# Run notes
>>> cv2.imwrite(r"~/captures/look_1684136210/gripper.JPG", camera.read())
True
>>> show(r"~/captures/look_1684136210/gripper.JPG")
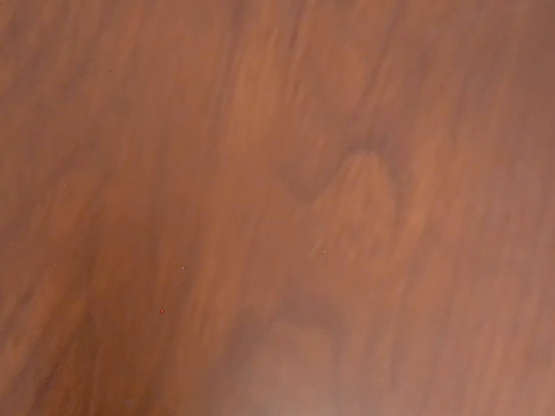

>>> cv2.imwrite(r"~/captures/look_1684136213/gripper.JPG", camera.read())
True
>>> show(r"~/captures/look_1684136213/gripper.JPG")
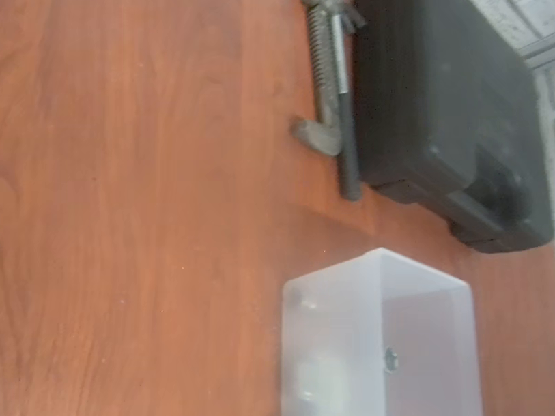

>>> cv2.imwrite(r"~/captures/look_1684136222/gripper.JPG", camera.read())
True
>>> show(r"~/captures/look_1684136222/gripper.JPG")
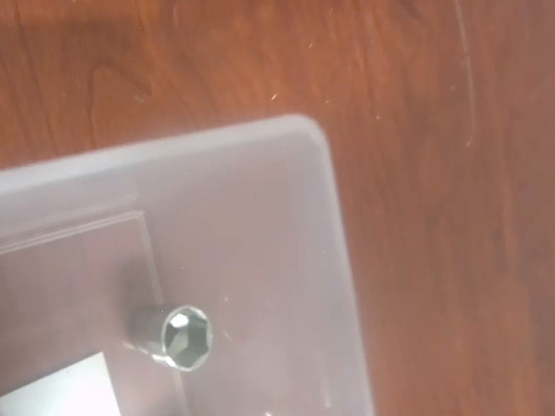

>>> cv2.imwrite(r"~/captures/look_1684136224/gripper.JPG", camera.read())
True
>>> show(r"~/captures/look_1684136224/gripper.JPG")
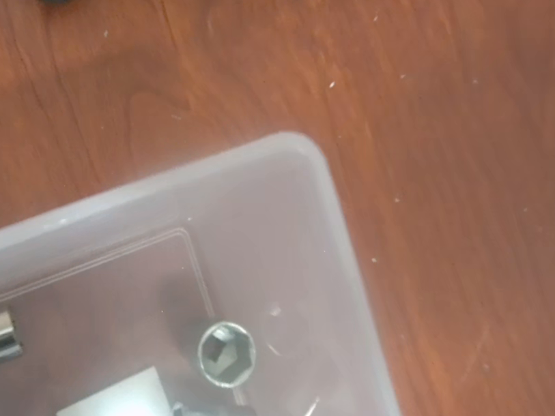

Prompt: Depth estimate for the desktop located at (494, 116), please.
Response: approx. 8.9 in

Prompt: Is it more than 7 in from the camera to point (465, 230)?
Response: yes

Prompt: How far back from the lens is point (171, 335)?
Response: approx. 6.0 in

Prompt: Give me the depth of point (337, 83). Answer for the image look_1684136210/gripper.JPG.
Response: approx. 3.8 in

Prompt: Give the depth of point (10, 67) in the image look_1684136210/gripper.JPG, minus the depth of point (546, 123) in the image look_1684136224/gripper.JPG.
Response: -6.4 in

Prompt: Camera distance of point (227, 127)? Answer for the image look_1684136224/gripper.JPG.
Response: approx. 6.8 in

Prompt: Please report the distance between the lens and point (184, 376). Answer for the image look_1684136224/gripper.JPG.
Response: approx. 6.0 in

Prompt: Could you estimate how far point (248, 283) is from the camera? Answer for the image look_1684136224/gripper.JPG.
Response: approx. 6.6 in

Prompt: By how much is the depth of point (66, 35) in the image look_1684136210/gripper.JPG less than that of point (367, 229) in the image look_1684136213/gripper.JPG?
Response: 13.2 in

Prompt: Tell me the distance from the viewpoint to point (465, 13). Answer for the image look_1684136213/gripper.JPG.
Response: approx. 18.8 in

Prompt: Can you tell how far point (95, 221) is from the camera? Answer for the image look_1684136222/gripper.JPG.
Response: approx. 5.5 in

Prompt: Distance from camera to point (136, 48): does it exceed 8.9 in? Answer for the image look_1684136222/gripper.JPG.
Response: no

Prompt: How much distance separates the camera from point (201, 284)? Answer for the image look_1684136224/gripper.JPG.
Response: approx. 6.3 in

